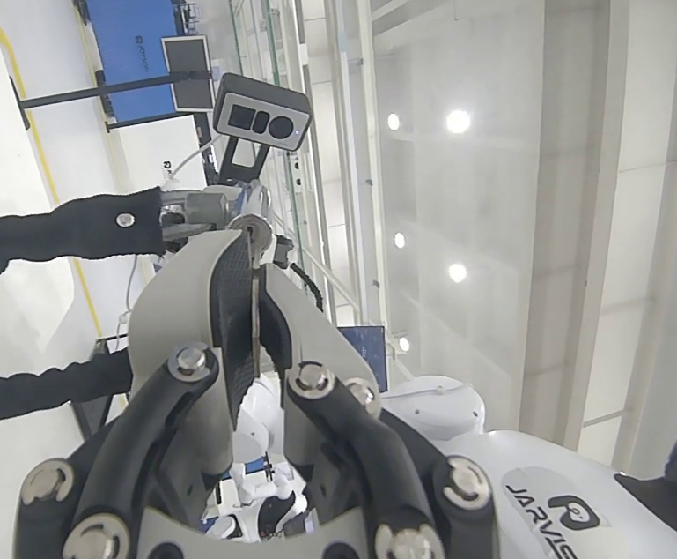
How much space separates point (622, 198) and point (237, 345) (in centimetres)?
421.1

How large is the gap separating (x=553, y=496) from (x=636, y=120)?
12.811ft

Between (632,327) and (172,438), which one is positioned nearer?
(172,438)

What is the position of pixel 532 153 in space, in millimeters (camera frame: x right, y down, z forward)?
(1701, -1120, 4048)

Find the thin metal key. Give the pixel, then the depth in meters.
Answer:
[254, 301], 0.122 meters

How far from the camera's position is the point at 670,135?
354.3 cm

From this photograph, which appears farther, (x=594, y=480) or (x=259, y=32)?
(x=259, y=32)

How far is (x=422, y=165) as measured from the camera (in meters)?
4.830

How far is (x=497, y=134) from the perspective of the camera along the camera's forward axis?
165.77 inches

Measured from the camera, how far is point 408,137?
4.863m

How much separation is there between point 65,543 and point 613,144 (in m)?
4.197

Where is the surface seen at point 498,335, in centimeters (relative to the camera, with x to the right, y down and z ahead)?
(163.4, 57.3, 477.8)

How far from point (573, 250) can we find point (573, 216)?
330mm

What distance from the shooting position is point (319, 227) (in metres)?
5.628

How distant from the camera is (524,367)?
4.667 metres

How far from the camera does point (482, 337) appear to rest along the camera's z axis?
4.936m

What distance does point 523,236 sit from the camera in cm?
431.0

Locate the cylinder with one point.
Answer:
[200,208]

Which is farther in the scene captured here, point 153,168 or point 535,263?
point 535,263
